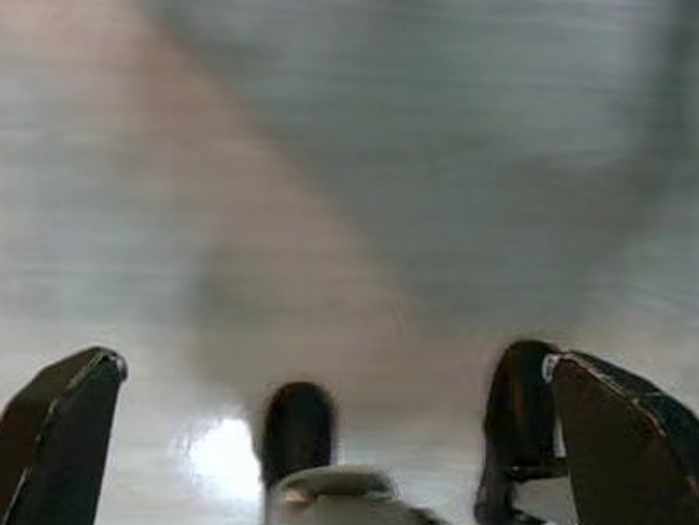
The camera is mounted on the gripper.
### Find which of the surface at x=240, y=504 and the surface at x=666, y=444 lies farther from the camera.
surface at x=240, y=504

### Estimate the camera's range to the surface at x=445, y=485. Measure in meters. No need to be exact.
0.66

### Is the surface at x=452, y=465 in front of the surface at x=106, y=382, as seen from the camera? Write 1 for yes and 0 for no.
0

### From the camera's point of view, is the surface at x=659, y=409 or the surface at x=244, y=499 farther away?
surface at x=244, y=499

### Distance of the surface at x=659, y=409 relative to the surface at x=445, y=485 (meters)? No need to be exact.
0.60

